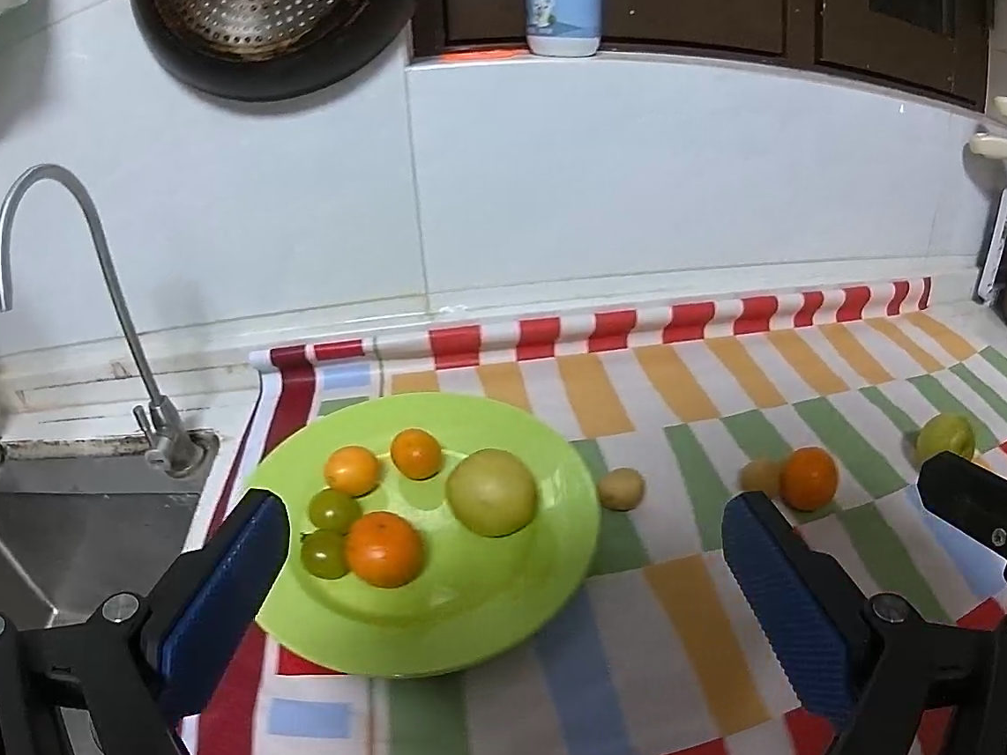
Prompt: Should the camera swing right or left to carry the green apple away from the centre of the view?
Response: left

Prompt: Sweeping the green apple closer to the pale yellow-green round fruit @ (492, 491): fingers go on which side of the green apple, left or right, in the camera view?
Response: right

